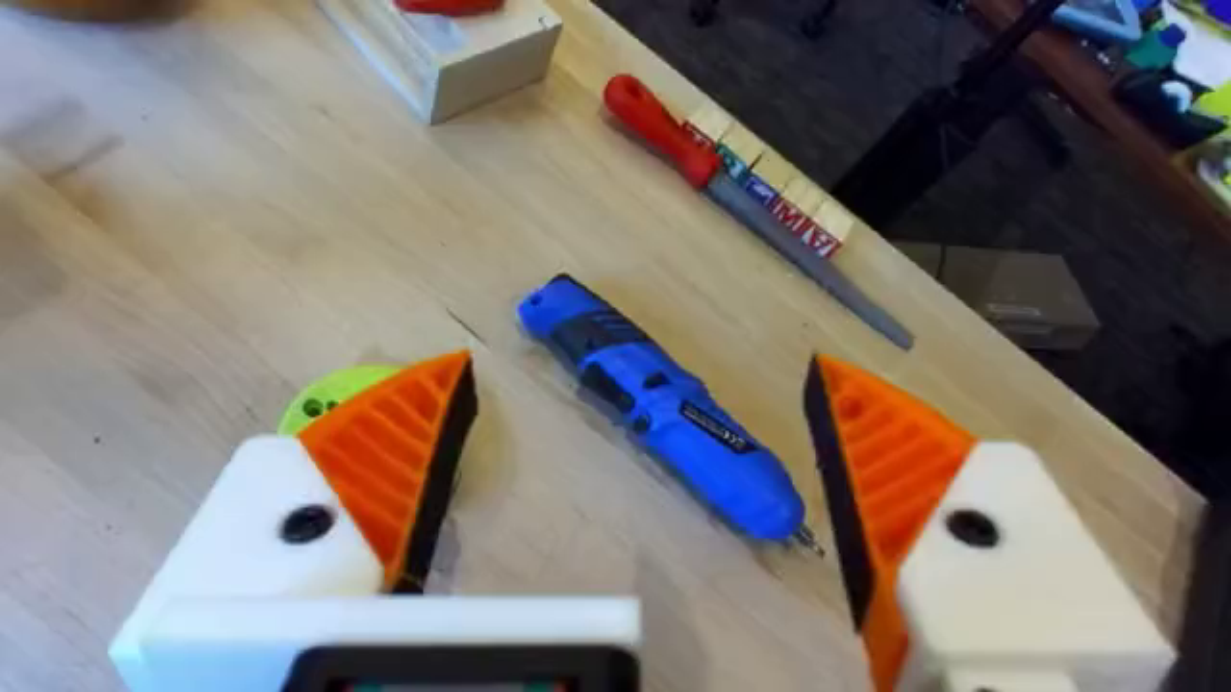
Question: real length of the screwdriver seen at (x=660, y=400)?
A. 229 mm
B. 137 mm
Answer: A

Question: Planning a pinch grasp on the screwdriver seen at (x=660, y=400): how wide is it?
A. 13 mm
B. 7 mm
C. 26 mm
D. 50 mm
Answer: D

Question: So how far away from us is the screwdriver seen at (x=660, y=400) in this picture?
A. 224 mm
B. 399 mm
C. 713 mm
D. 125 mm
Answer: B

